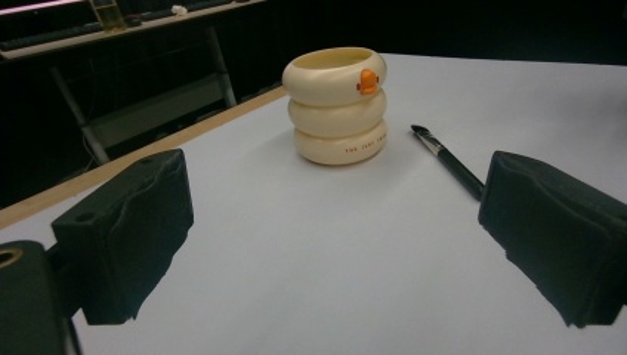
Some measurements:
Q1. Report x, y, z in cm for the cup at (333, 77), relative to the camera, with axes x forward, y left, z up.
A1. [28.1, -1.9, 8.7]

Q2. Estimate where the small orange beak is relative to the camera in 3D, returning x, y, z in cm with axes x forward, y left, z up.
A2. [28.0, -5.0, 8.4]

